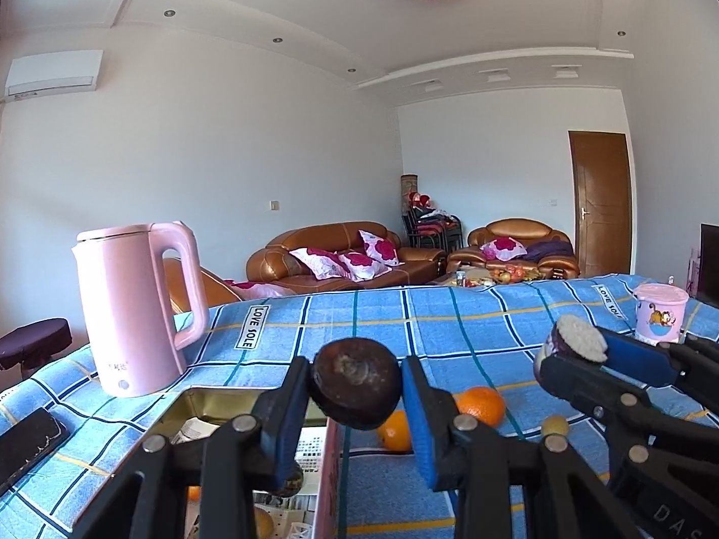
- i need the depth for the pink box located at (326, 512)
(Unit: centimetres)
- 14.0 centimetres
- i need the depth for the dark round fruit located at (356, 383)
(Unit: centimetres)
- 10.7 centimetres
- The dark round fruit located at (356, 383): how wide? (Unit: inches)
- 1.4 inches
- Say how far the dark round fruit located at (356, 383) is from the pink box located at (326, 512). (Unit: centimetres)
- 10.0 centimetres
